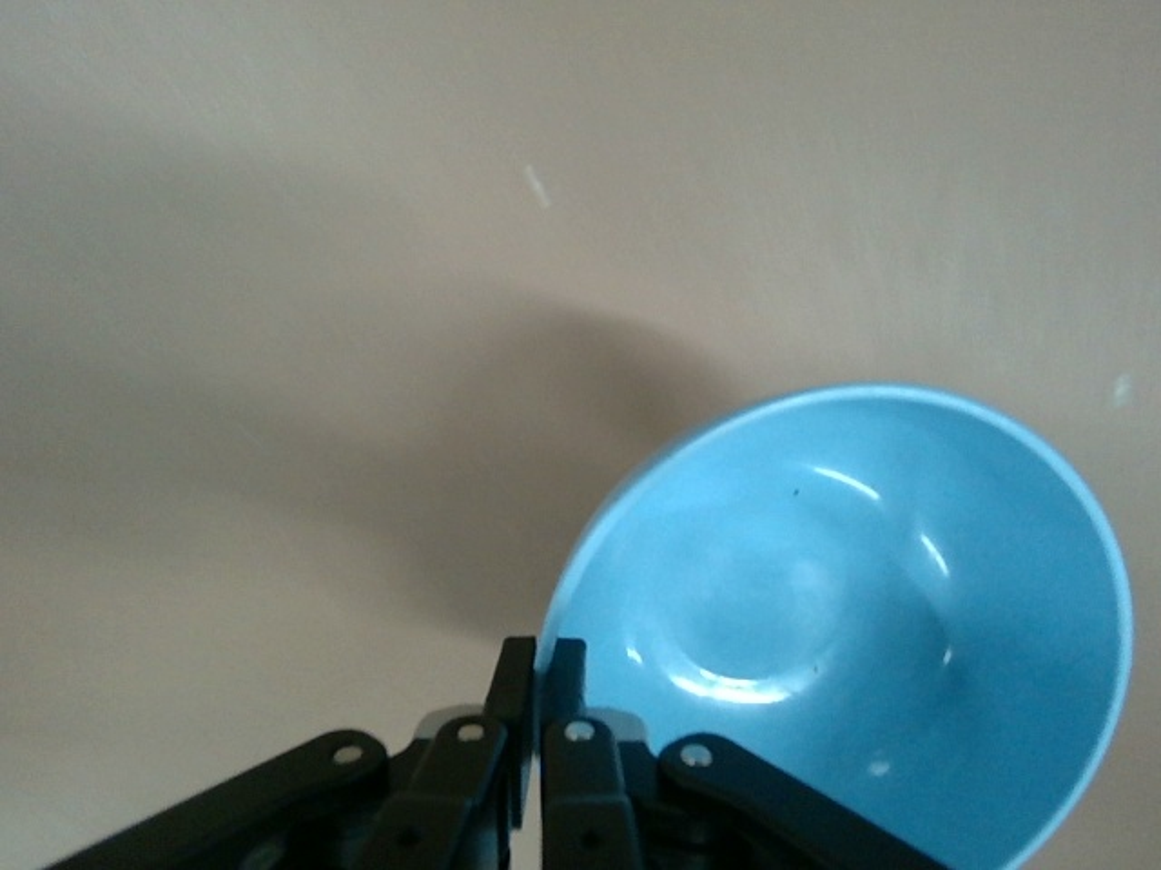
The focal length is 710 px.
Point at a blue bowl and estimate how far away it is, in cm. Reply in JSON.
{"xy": [864, 580], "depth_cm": 19.6}
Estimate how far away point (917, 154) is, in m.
0.235
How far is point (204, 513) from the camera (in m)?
0.260
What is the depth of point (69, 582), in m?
0.266
